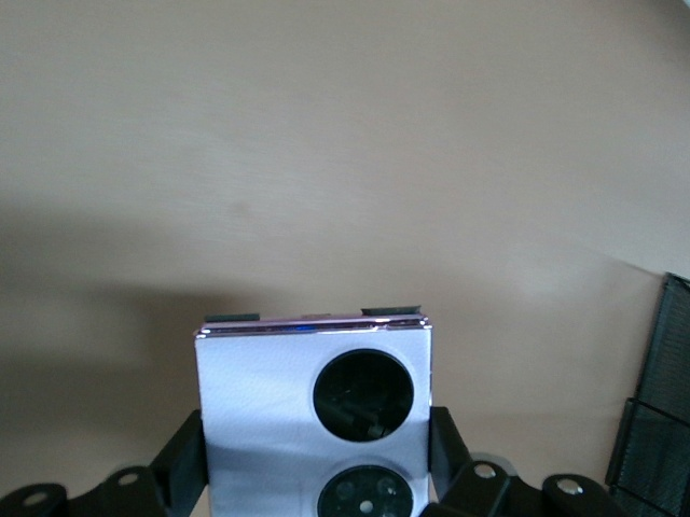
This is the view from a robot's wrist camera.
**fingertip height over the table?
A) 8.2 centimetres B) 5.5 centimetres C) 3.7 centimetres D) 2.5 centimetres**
A

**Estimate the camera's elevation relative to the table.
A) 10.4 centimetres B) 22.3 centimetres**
B

